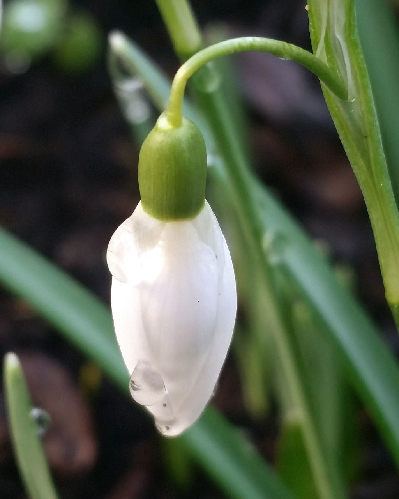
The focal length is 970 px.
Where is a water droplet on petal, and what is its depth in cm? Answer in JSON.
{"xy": [124, 256], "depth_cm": 7.8}
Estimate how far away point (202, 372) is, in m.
0.078
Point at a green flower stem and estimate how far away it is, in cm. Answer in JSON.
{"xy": [247, 46], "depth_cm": 7.5}
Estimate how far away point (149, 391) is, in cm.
7.8
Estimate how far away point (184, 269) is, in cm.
7.6
